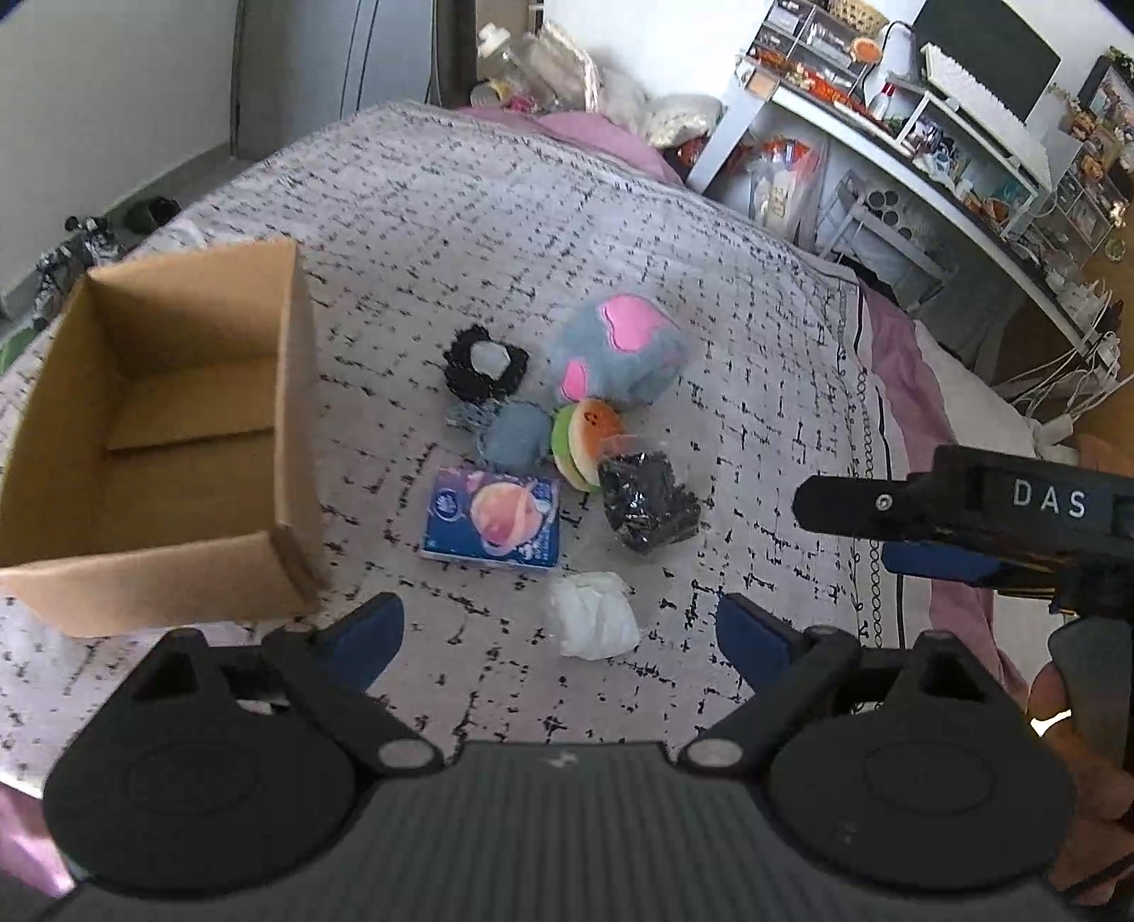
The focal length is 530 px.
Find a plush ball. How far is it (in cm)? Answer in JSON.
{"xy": [616, 350], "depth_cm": 32.5}
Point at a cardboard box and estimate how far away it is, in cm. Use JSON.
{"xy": [159, 497], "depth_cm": 24.6}
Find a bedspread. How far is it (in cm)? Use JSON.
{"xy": [431, 222], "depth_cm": 46.9}
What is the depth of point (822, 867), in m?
0.04
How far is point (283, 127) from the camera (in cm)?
119.0
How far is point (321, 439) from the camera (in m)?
0.31
